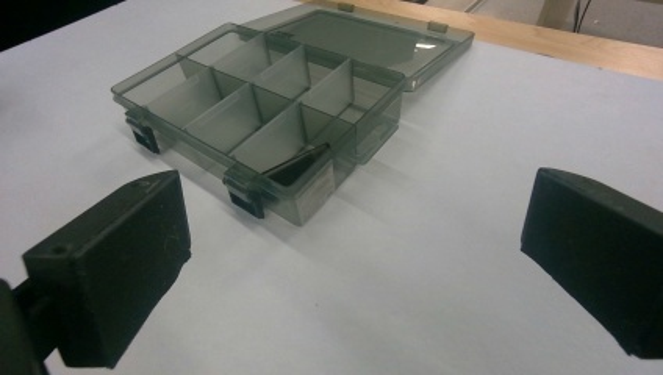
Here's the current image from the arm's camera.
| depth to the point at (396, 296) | 18.3 centimeters |
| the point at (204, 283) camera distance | 19.8 centimeters |
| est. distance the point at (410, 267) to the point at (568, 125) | 17.3 centimeters |
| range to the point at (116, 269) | 6.2 centimeters |
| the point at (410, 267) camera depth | 19.2 centimeters |
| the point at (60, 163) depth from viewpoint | 27.9 centimeters |
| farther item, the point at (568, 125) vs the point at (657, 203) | the point at (568, 125) |
